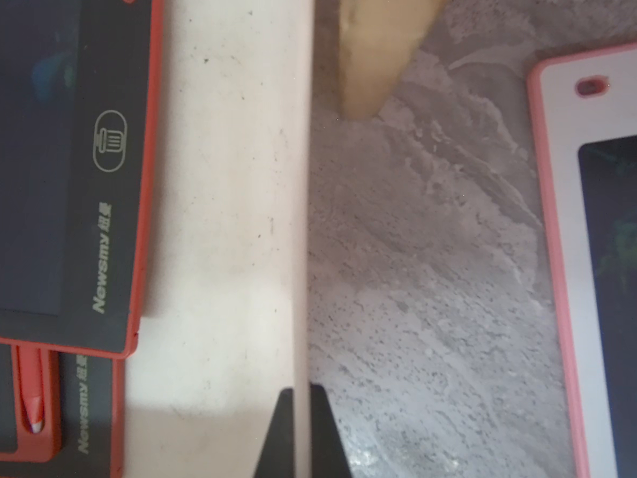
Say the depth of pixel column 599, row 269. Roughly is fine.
0.13 m
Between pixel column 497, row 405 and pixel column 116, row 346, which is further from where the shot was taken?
pixel column 497, row 405
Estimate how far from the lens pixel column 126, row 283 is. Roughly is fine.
0.12 m
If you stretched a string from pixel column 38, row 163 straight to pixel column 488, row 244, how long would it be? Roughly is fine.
0.16 m
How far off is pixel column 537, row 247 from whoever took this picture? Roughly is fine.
0.14 m
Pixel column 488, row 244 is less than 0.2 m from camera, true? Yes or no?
yes
